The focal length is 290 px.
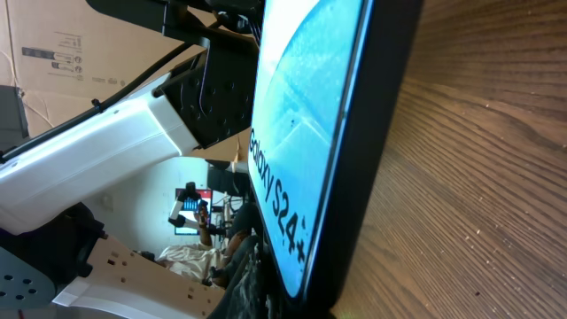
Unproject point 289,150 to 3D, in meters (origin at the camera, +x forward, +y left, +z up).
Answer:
(0.064, -0.002, 0.002)

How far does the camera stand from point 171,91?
21.3cm

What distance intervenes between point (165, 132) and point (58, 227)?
0.168 metres

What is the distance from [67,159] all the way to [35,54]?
0.640 meters

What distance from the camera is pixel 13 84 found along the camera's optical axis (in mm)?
680

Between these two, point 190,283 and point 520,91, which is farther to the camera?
point 190,283

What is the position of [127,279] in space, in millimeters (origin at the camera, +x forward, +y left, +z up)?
(320, 173, -137)

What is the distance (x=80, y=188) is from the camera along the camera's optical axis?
248mm

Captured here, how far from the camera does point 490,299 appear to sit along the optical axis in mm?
186

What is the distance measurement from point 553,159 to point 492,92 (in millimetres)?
59

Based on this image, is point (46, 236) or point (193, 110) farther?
point (46, 236)

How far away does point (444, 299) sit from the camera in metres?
0.221

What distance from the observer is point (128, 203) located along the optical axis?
361.6cm

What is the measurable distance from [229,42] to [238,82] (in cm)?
2.7

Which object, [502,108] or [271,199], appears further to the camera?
[502,108]

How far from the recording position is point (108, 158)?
0.237 metres

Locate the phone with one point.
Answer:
(306, 116)

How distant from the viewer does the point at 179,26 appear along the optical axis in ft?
0.640
